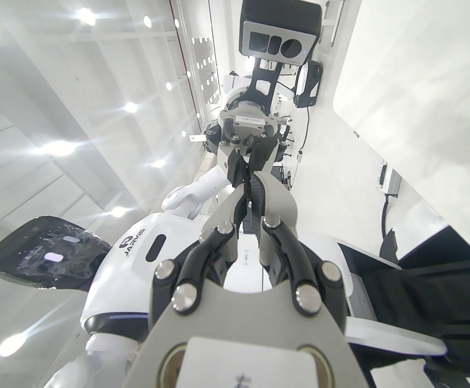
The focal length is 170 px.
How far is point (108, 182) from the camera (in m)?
4.264
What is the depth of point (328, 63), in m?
2.366
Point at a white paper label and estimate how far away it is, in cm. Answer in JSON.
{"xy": [242, 119], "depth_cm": 19.2}
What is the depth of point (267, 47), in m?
0.150
